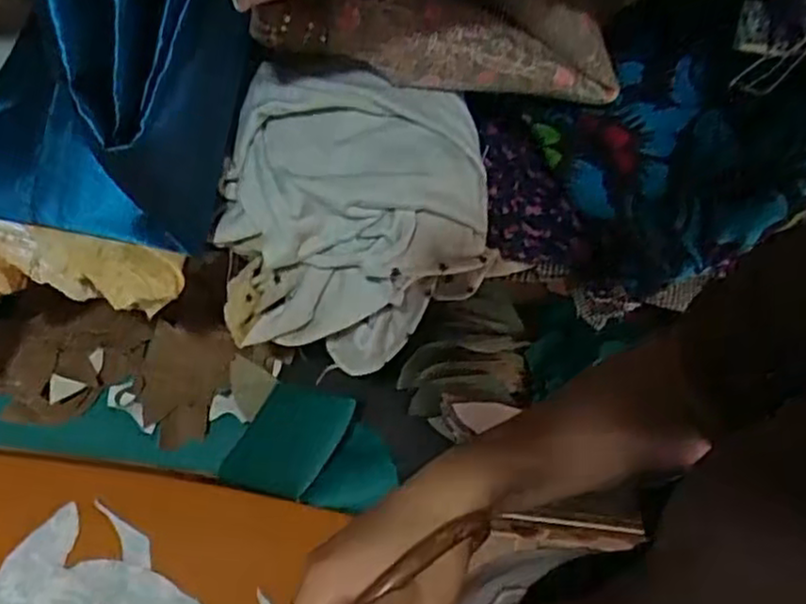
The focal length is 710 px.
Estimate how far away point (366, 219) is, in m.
0.45
